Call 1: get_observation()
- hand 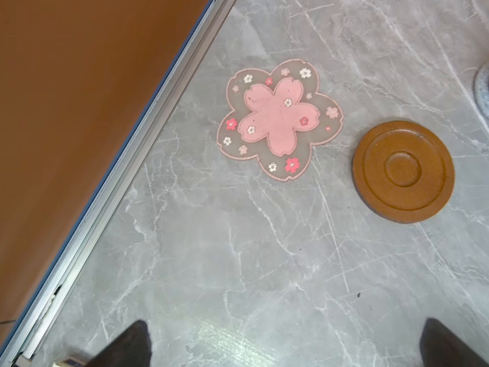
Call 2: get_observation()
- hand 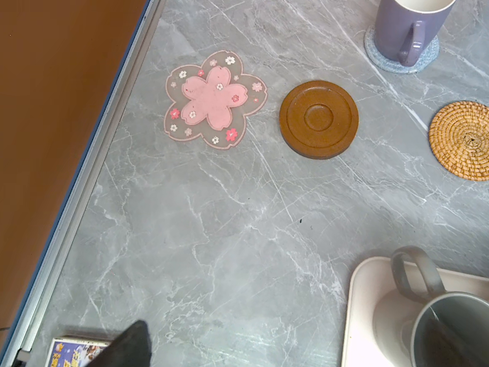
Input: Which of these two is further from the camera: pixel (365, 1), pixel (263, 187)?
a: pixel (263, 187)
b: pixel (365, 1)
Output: b
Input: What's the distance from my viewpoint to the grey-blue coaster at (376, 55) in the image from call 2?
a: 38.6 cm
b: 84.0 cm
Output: a
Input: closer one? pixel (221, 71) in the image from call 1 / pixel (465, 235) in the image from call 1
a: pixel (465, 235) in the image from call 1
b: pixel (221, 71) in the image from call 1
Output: a
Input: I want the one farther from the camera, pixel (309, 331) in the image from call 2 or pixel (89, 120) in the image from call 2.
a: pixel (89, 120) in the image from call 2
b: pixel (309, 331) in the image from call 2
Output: a
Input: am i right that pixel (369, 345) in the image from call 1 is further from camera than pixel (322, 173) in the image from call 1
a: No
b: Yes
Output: a
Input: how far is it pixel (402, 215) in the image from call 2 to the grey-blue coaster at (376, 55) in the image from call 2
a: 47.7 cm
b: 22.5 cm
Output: b
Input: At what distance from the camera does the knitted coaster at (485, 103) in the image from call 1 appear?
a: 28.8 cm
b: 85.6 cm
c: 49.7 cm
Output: a
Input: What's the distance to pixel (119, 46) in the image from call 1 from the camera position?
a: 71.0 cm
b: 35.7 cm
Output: b
